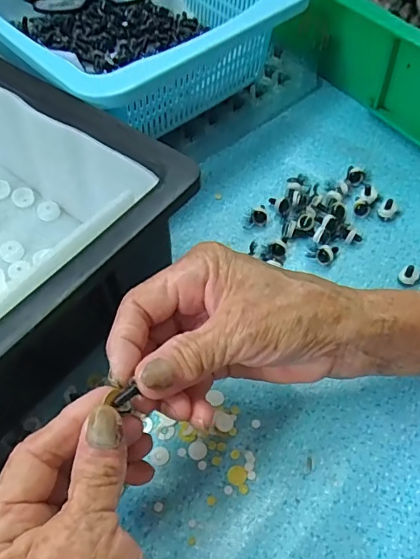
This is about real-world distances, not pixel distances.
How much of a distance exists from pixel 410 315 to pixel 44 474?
0.606 feet

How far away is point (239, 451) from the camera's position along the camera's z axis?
0.267m

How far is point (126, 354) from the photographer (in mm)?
213

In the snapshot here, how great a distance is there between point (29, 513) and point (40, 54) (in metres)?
0.296

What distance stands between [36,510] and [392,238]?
11.94 inches

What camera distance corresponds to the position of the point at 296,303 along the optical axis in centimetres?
21.7

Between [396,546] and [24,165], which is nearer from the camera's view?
[396,546]

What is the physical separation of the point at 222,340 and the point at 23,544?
113 millimetres

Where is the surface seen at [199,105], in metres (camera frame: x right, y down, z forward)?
(-0.008, -0.140, 0.408)

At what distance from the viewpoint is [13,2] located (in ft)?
1.528

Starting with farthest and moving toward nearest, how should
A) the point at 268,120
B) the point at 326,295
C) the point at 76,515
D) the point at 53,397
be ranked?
1. the point at 268,120
2. the point at 53,397
3. the point at 326,295
4. the point at 76,515

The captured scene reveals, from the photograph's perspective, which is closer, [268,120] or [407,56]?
[407,56]

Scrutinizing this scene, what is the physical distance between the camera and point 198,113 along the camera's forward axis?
413 mm

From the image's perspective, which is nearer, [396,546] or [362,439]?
[396,546]

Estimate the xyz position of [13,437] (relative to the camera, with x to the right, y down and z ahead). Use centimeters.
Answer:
(-12.0, 9.7, 27.6)

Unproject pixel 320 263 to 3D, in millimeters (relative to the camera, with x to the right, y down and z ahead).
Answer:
(81, -10, 349)

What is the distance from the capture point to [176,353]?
0.212 m

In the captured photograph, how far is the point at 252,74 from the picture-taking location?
1.411ft

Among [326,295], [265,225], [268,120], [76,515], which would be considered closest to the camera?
[76,515]

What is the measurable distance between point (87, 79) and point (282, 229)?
6.56 inches

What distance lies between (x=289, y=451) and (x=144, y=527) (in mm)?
93

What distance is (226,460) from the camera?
26.6cm

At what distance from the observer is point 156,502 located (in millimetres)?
253
